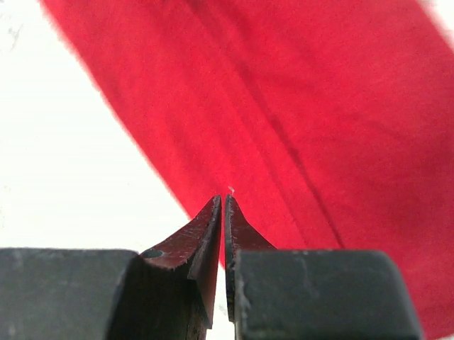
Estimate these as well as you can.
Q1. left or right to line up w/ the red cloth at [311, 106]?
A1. right

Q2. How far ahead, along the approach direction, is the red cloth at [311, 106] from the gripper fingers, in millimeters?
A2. 86 millimeters

